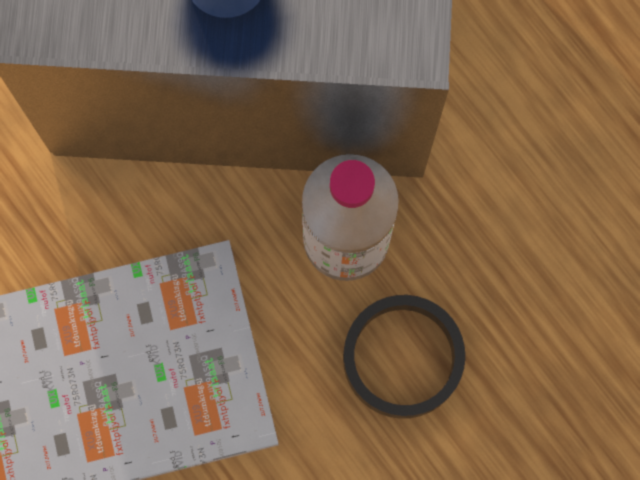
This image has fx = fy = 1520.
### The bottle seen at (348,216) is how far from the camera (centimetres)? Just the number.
103.1

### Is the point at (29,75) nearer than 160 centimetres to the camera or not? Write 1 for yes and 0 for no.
1

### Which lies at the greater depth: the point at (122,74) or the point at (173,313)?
point at (173,313)

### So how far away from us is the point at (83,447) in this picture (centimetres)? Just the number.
114.1

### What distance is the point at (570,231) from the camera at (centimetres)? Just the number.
119.1

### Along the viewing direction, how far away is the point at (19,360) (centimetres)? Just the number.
115.4

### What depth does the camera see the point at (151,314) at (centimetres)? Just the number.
116.2

